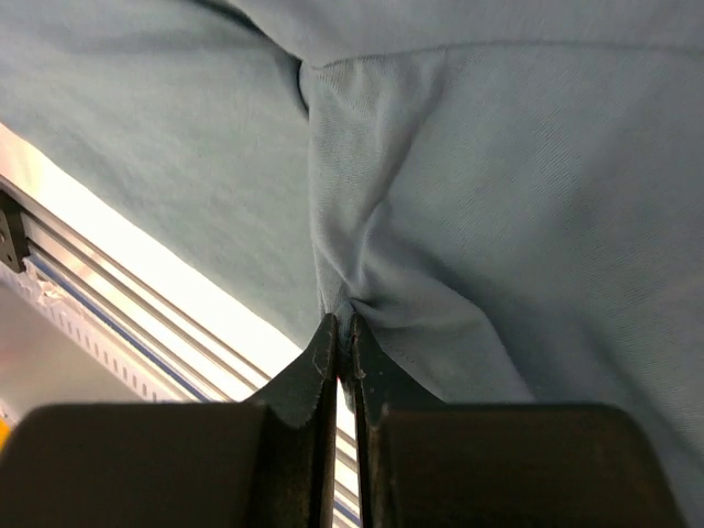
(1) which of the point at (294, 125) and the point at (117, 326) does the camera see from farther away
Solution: the point at (117, 326)
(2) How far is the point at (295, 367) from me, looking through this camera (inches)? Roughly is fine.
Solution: 4 in
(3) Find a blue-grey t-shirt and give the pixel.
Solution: (144, 132)
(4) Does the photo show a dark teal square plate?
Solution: no
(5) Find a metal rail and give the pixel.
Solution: (144, 286)
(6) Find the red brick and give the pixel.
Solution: No red brick in view, so I can't say.
